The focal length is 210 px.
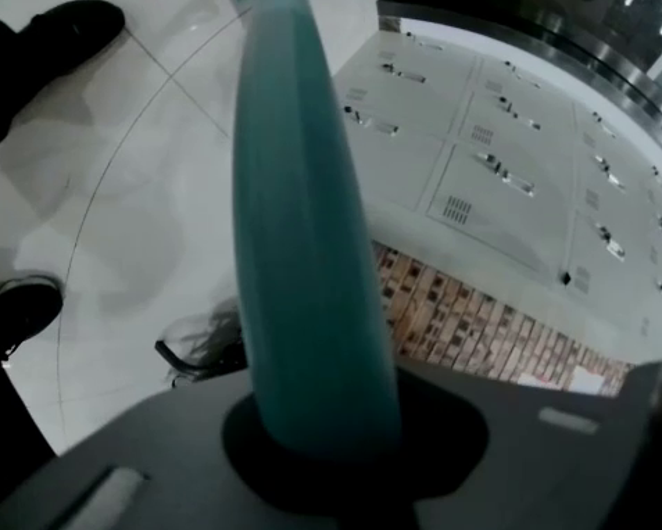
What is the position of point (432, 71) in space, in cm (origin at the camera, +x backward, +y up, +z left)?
(-54.3, 71.5, -36.5)

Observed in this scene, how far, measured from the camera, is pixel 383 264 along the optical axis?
0.91 metres

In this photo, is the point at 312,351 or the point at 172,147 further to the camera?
the point at 172,147

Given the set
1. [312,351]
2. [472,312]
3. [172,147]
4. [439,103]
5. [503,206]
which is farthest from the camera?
[472,312]

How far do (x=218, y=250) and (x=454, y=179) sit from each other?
717 millimetres

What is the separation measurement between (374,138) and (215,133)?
0.43 meters

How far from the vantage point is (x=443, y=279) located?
2.738 ft

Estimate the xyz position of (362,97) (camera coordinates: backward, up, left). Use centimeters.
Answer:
(-58.3, 56.6, -10.2)

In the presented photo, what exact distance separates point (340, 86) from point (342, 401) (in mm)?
883

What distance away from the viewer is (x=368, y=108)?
0.57 m

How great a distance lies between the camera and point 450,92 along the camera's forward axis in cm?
51.5

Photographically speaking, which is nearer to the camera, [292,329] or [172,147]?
[292,329]

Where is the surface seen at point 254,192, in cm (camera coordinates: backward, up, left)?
(-7.7, 2.8, 3.0)

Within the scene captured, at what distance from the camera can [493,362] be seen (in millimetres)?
732

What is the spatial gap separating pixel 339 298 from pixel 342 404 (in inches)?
1.52

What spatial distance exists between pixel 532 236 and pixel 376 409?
623mm

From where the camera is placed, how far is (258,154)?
0.261 ft

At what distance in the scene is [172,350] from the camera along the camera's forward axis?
0.59 m

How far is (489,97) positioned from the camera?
48.0cm

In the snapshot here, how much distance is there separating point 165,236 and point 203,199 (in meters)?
0.13

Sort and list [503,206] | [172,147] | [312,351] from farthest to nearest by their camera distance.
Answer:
1. [503,206]
2. [172,147]
3. [312,351]

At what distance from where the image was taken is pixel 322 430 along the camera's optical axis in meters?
0.07

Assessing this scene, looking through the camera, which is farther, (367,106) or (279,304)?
(367,106)
